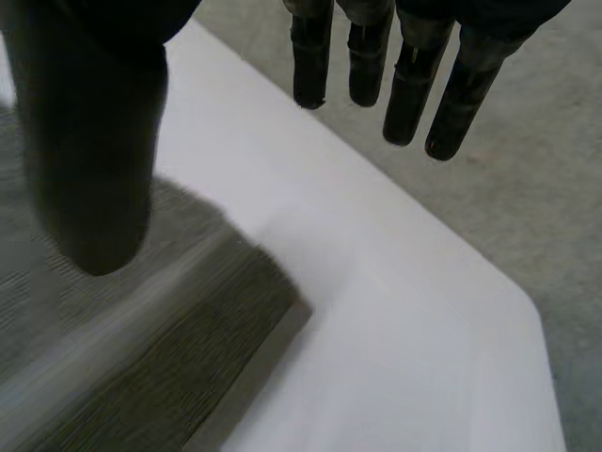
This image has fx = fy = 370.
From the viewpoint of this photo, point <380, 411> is 0.28 m away.
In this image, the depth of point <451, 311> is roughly 0.44 m.
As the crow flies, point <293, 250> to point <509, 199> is 0.39 m.
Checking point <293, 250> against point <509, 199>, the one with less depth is point <293, 250>.
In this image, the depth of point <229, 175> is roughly 0.43 m.
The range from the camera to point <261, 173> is 0.46 m.
